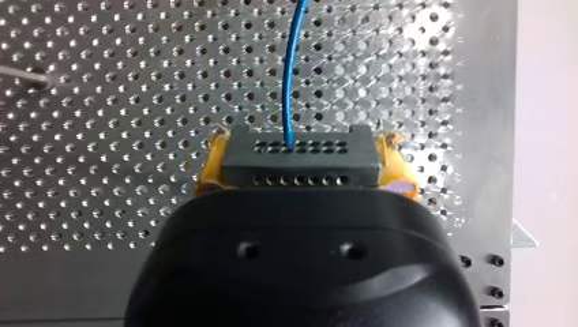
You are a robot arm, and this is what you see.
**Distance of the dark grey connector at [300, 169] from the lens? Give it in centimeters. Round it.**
Looks like 10 cm.

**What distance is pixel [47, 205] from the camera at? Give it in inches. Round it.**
About 15 in from the camera.

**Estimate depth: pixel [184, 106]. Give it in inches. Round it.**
It's about 14 in away.

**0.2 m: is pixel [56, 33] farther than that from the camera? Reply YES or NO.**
YES.

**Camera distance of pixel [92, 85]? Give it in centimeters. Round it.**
That's 36 cm.

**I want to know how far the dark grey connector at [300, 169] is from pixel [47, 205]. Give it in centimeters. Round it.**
Roughly 35 cm in a straight line.

